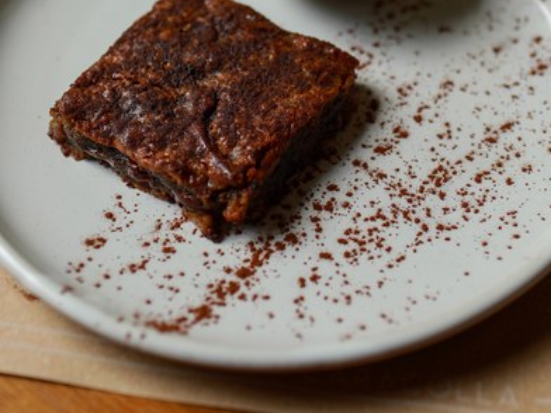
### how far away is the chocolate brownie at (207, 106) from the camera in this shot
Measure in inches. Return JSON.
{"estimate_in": 18.2}

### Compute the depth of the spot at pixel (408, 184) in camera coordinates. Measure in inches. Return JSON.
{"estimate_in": 18.2}

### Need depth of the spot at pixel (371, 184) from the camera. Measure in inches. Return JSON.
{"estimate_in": 18.2}

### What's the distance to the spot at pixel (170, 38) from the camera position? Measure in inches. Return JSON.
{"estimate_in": 19.1}

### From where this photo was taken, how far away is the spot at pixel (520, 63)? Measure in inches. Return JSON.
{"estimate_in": 19.9}

